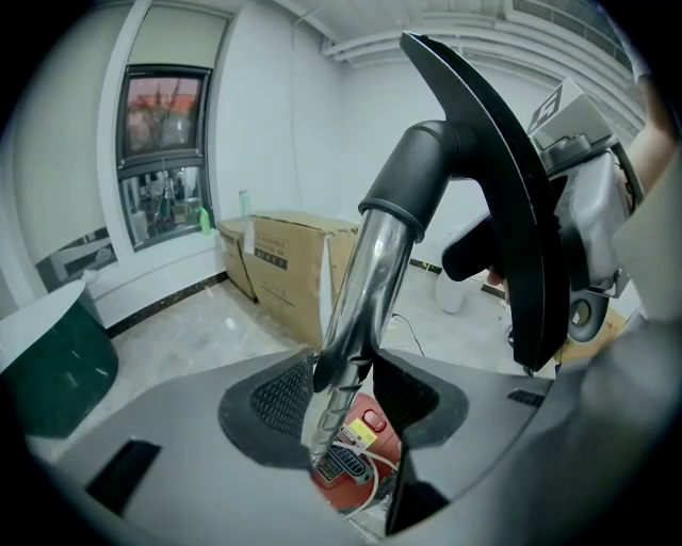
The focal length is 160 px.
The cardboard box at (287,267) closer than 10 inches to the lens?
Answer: nope
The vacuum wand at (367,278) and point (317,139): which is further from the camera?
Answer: point (317,139)
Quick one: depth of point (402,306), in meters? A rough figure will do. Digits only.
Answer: 1.24
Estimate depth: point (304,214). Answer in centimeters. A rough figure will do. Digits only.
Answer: 79
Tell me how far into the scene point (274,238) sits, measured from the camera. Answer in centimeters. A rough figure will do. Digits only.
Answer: 64
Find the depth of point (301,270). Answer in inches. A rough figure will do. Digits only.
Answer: 24
